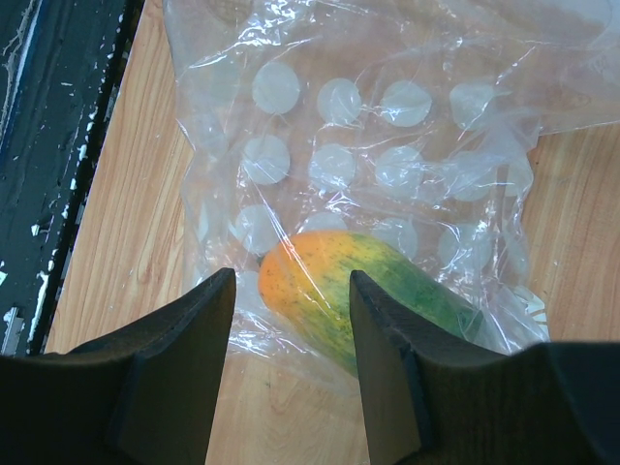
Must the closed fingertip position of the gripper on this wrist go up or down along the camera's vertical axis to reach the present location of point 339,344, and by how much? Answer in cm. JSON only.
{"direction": "down", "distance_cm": 3.3}

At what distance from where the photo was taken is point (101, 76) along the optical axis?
262 millimetres

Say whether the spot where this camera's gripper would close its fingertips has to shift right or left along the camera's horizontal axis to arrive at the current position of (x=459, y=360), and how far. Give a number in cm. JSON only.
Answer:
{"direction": "right", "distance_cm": 3.3}

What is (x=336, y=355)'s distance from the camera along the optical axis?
17.5cm

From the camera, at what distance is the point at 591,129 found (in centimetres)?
21.2

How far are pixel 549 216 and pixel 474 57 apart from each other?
0.339 ft

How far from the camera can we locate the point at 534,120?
0.711 feet

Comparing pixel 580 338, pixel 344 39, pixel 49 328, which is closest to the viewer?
pixel 580 338

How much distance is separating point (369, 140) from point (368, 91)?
0.031 m

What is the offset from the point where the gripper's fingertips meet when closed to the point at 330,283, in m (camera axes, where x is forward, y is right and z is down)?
(0.023, 0.017, 0.005)

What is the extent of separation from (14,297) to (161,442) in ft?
0.841

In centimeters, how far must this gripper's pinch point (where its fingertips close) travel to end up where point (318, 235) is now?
4.5

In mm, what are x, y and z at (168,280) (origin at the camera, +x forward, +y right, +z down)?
(245, -91, 33)

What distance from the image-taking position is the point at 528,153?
0.216 meters

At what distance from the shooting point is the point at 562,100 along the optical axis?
21.5 centimetres

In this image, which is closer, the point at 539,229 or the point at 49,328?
the point at 539,229

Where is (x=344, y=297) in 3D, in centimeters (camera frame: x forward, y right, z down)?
(16.9, 1.7, 3.0)

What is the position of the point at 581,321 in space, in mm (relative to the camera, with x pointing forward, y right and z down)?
(207, 153, 51)

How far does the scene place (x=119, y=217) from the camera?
0.253 m

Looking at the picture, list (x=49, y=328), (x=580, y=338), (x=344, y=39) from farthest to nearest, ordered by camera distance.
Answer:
(x=49, y=328)
(x=344, y=39)
(x=580, y=338)

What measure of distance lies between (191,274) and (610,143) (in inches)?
10.23

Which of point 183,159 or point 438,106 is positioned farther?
point 183,159

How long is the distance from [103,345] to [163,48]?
23.9cm

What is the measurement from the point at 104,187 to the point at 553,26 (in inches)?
11.78

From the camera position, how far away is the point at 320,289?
172 mm

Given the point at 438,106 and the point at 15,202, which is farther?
the point at 15,202

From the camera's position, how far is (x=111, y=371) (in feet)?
0.186
